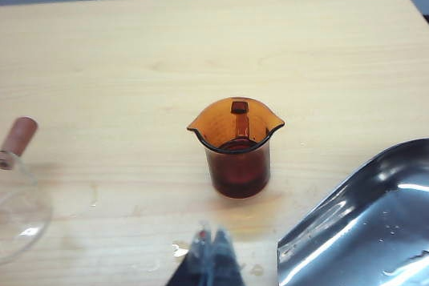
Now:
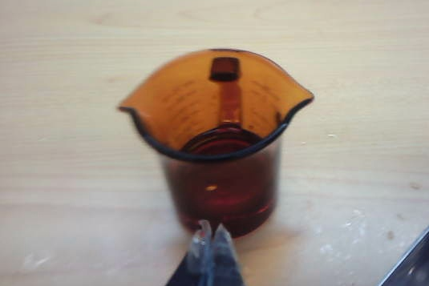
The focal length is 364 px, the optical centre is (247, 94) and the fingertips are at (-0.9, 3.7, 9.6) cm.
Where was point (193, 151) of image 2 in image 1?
[224, 149]
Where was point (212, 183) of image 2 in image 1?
[233, 166]
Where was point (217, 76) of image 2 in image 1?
[235, 111]
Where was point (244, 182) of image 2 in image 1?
[250, 165]
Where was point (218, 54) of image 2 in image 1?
[236, 99]
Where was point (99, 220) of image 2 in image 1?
[171, 189]
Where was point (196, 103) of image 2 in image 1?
[224, 125]
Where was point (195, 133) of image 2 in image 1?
[223, 141]
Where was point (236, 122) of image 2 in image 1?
[246, 135]
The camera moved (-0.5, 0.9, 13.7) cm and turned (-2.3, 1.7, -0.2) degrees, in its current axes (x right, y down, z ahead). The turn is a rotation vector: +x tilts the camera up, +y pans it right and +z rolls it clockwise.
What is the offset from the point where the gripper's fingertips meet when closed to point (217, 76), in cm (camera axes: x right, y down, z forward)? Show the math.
Same point in image 1: (235, 111)
Lens distortion: small
Without the rotation = (235, 111) rotated by (2.3, -1.7, 0.2) degrees = (224, 96)
Shift in y = 96 - 76 = 20 px
Pixels from centre = 96 - 94 = 2 px
Depth = (focal length × move down - pixels from centre × move ahead) / shift = (364 × 0.9 - 2 × 13.7) / 20 = (327.6 - 27.4) / 20 = 300.2 / 20 = 15.0 cm
Right of the camera = (x - centre x) × depth / focal length = (217 - 247) × 15.0 / 364 = -1.2 cm
Down from the camera = (y - centre y) × depth / focal length = (76 - 94) × 15.0 / 364 = -0.7 cm
From the fingertips = (right, down, depth) - fingertips = (-1.2, -0.7, 15.0) - (-0.9, 3.7, 9.6) = (-0.3, -4.4, 5.4) cm
Is that point where the fingertips would close? no
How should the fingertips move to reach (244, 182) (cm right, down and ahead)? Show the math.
Same point in image 1: (250, 165)
Lens distortion: small
Without the rotation = (250, 165) rotated by (2.3, -1.7, 0.2) degrees = (239, 150)
Shift in y = 150 - 182 = -32 px
Pixels from centre = 150 - 94 = 56 px
Depth = (focal length × move down - pixels from centre × move ahead) / shift = (364 × 0.9 - 56 × 13.7) / (-32) = (327.6 - 767.2) / (-32) = -439.6 / (-32) = 13.7 cm
Right of the camera = (x - centre x) × depth / focal length = (244 - 247) × 13.7 / 364 = -0.1 cm
Down from the camera = (y - centre y) × depth / focal length = (182 - 94) × 13.7 / 364 = 3.3 cm
From the fingertips = (right, down, depth) - fingertips = (-0.1, 3.3, 13.7) - (-0.9, 3.7, 9.6) = (0.8, -0.4, 4.1) cm
Is that point where the fingertips would close? no
